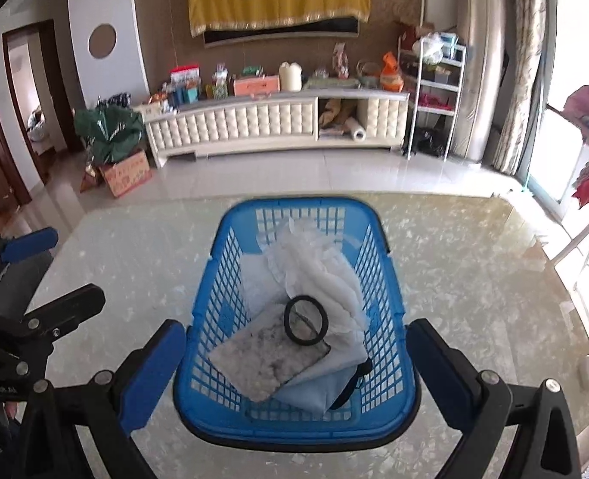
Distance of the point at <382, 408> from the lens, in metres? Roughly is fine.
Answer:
0.18 metres or so.
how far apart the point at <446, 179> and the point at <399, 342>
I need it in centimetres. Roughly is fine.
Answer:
Around 159 centimetres.
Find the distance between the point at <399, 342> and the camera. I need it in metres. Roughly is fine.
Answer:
The depth is 0.18 metres.
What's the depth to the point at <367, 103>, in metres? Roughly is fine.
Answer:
I'd estimate 1.45 metres.
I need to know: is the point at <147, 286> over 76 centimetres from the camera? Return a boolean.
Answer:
False
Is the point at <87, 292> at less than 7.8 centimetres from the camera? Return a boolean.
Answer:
False
